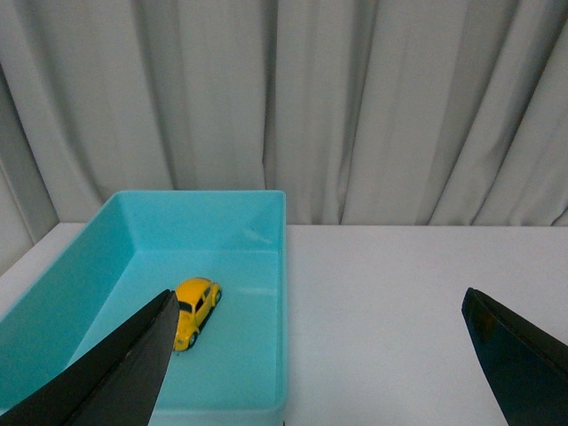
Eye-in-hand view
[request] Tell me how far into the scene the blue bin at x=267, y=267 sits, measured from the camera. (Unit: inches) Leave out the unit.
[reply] 20.1
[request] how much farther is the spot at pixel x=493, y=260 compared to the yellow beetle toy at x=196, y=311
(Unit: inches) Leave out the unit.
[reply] 6.6
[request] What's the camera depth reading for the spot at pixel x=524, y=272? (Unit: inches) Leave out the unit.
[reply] 20.5
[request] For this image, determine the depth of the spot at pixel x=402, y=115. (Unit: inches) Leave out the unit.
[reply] 19.1
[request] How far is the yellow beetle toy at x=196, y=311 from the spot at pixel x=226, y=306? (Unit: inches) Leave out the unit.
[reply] 2.7
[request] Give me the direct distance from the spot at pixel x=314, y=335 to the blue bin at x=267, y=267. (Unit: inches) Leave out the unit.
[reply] 5.3
